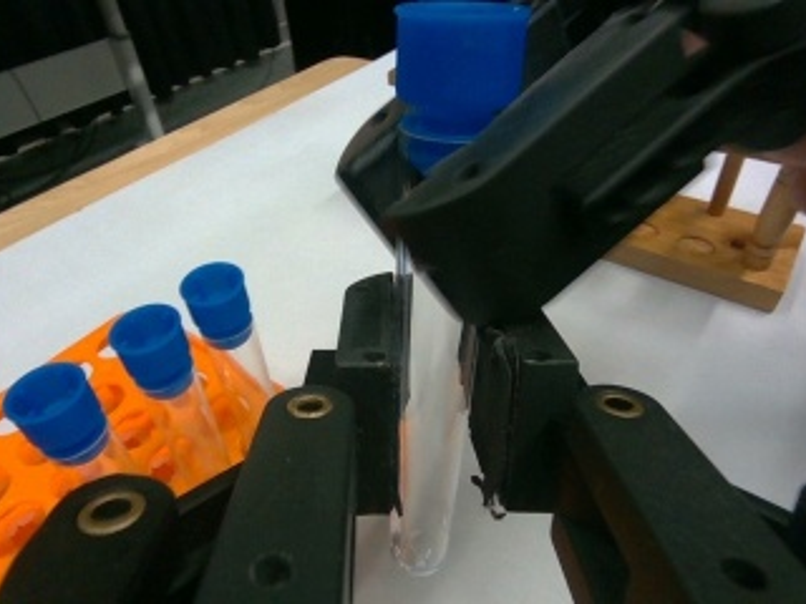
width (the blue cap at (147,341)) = 14 millimeters
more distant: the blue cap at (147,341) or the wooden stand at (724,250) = the wooden stand
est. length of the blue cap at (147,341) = 23 millimeters
